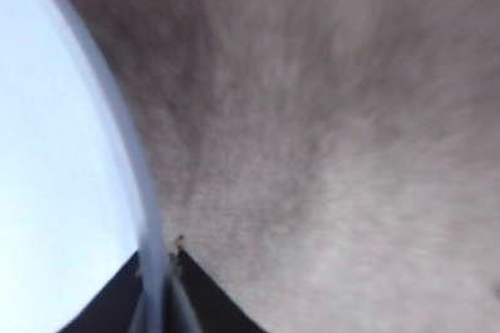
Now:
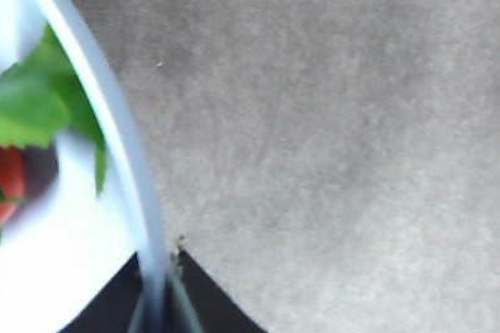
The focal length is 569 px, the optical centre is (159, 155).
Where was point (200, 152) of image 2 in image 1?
hidden
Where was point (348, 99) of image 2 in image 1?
[289, 119]
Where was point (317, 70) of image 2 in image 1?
[246, 82]
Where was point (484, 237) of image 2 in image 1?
[471, 290]
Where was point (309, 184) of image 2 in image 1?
[250, 227]
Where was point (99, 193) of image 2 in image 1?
out of view
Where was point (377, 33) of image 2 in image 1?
[320, 30]
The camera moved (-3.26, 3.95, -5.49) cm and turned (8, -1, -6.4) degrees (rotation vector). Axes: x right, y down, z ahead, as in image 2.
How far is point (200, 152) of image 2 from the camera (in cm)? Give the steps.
In image 1: hidden, so can't triangulate
Depth by eye ≈ 25.0 cm
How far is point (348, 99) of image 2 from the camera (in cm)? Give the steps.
In image 1: (289, 119)
Lens distortion: small
Without the rotation = (289, 119) rotated by (-8, 1, 6.4) degrees = (299, 214)
Disparity in y = 214 − 99 = 115 px
Pixels from centre = 214 − 155 = 59 px
Depth = (focal length × move down − pixels from centre × move ahead) ÷ disparity = (569 × 3.95 − 59 × (-5.49)) ÷ 115 = (2247.55 − (-323.91)) ÷ 115 = 2571.46 ÷ 115 = 22.4 cm
